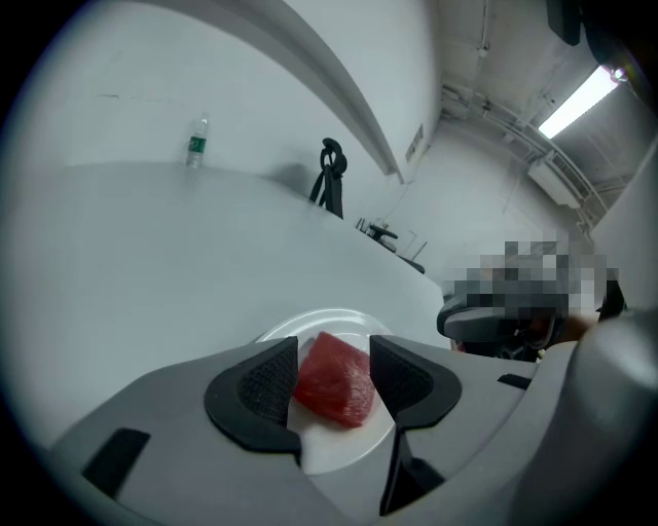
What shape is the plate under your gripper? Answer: Round
The white plate located at x=309, y=324 — depth, in centimetres? A rough figure will do. Answer: In camera coordinates, the white plate located at x=309, y=324 has a depth of 14 centimeters.
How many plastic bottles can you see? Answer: There is one plastic bottle.
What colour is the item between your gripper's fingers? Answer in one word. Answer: Red
